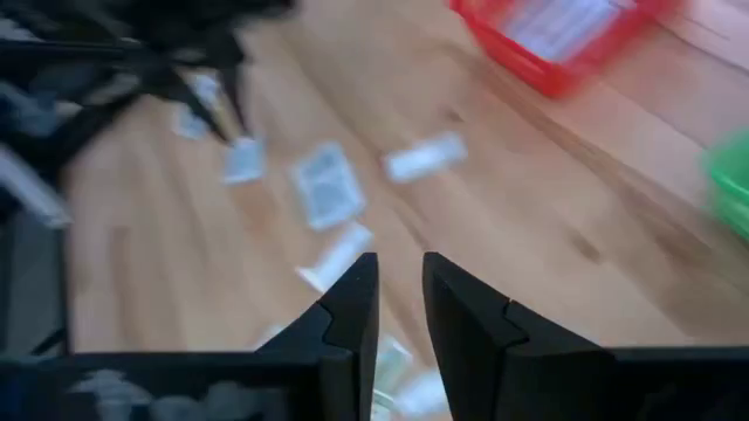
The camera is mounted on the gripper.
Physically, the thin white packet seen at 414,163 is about 6 cm in length.
